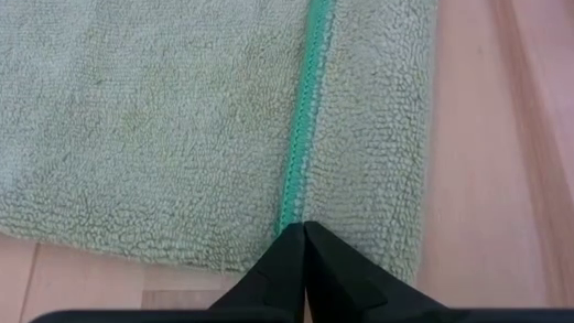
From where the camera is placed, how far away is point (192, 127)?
0.123m

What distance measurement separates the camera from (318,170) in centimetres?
11.4

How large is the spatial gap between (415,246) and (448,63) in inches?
2.48

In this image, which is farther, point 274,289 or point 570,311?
point 274,289

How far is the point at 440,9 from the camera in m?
0.131

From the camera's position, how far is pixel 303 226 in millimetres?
101

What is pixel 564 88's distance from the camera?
11.6 cm

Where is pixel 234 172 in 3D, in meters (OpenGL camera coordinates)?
(-0.018, -0.004, -0.117)

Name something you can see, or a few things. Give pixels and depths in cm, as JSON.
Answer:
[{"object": "narrow strip", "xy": [369, 119], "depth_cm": 11.6}]

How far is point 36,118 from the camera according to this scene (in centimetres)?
12.7

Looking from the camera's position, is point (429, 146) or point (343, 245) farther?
point (429, 146)

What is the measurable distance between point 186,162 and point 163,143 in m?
0.011

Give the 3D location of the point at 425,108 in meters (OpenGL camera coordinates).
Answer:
(0.044, 0.017, -0.116)

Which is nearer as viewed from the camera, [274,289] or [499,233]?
[274,289]

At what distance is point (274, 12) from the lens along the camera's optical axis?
13.7cm

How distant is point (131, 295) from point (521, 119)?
0.133m

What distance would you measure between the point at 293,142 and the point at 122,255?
0.214 feet

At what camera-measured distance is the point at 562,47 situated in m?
0.121
